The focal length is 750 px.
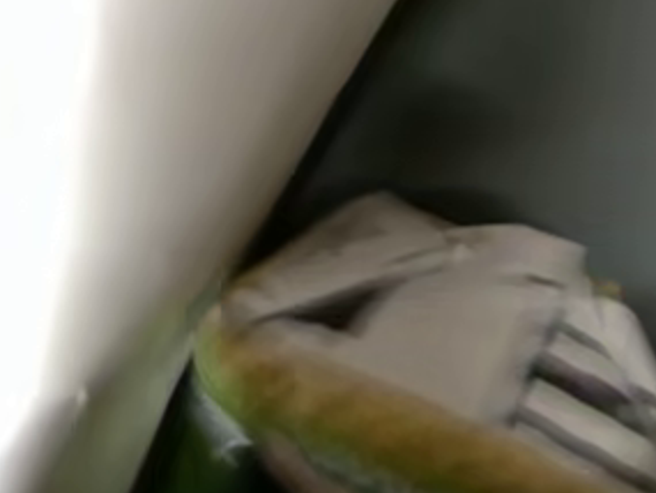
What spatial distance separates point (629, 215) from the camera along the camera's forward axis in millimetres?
90

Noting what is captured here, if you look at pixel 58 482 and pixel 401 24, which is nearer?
pixel 58 482

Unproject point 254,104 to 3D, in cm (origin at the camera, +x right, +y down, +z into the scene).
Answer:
(-0.6, -1.2, 6.6)

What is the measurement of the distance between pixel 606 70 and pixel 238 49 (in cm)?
4.9

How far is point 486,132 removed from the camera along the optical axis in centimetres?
9.6

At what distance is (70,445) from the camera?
0.071m

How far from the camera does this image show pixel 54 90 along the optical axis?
0.064 meters

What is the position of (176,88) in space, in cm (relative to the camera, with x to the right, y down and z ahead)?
(-1.2, -1.3, 6.3)

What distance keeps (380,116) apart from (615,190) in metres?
0.033

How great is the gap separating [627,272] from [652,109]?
0.83 inches

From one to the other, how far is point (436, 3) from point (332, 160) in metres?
0.026

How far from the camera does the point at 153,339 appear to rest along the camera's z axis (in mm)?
71

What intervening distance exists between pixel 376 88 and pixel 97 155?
0.047 meters

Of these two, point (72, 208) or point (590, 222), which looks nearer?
point (72, 208)

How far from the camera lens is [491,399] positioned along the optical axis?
68 millimetres

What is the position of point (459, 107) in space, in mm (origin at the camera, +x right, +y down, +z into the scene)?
(17, -18, 97)

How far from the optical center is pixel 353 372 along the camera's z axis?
0.069m

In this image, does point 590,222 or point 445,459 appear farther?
point 590,222

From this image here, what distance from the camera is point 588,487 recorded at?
0.201 feet

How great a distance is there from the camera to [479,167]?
3.84 inches

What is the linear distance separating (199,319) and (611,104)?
0.180 feet
